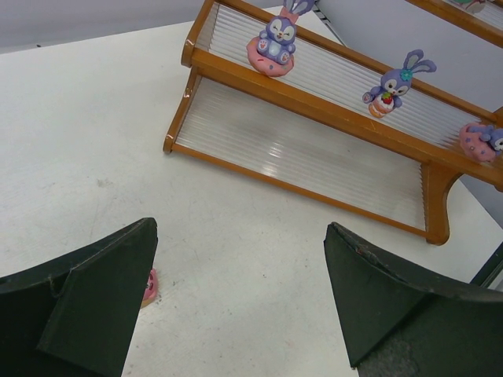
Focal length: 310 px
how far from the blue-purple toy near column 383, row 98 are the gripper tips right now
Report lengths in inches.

Approximately 12.9 inches.

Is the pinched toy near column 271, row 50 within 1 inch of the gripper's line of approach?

No.

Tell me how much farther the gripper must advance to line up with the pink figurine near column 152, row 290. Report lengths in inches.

Approximately 2.1 inches.

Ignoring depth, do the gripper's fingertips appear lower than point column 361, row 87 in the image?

Yes.

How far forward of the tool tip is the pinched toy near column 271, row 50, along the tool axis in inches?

Approximately 11.0 inches.

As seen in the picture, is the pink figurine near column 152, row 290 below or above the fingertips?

Below.

